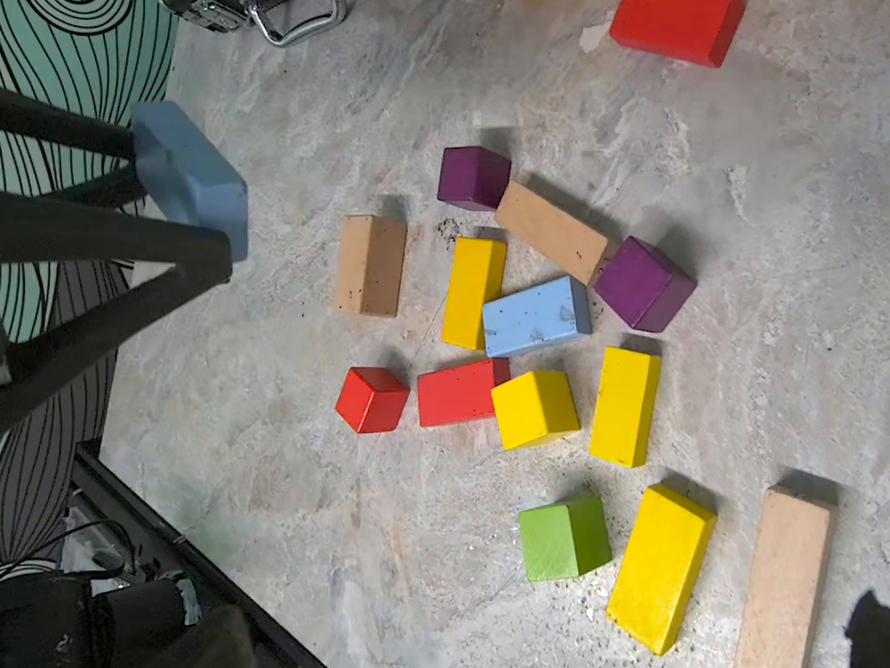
> Sweeping upward from the bottom border of the picture, would the purple cube at (642, 287) be reached before the green cube at (564, 537)?
No
> If this photo were printed on thin paper, held up to a light and viewed from the back, on which side would the purple cube at (642, 287) be: left or right?
Left
